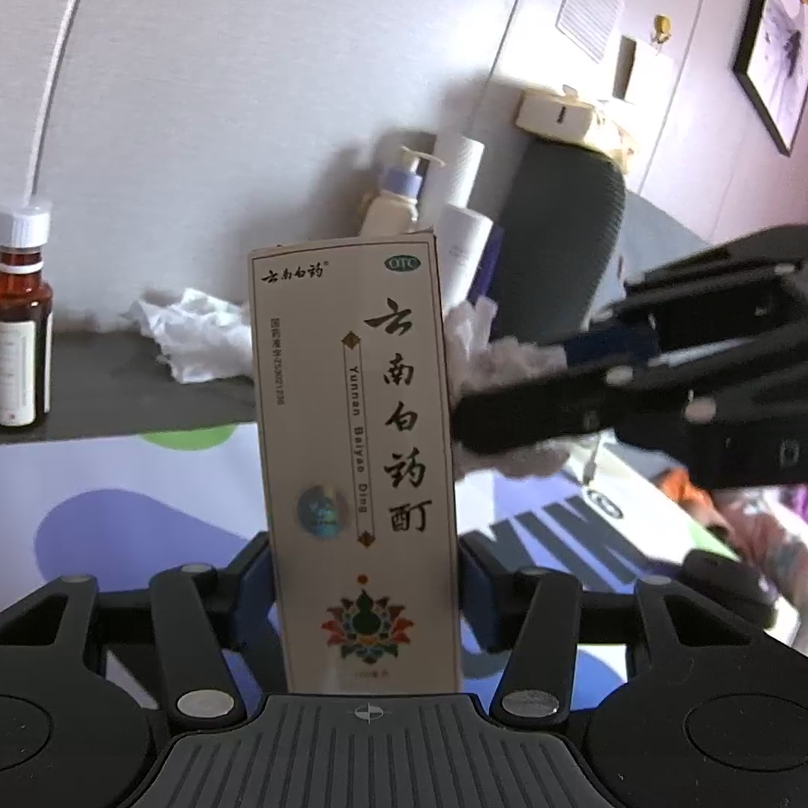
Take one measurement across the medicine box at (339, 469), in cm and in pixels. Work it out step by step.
Actual size ~ 4.6 cm
Opposite edges: (262, 474), (451, 462)
Size in pixels = sqrt((451 - 262)**2 + (474 - 462)**2) = 189 px
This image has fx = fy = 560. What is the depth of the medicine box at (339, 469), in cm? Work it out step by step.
Depth = focal length * actual size / size in pixels = 560 * 4.6 / 189 = 13.6 cm
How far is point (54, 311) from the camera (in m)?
0.385
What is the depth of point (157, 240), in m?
0.403
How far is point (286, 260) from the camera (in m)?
0.133
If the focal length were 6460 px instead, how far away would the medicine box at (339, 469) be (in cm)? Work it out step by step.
Depth = focal length * actual size / size in pixels = 6460 * 4.6 / 189 = 157.2 cm
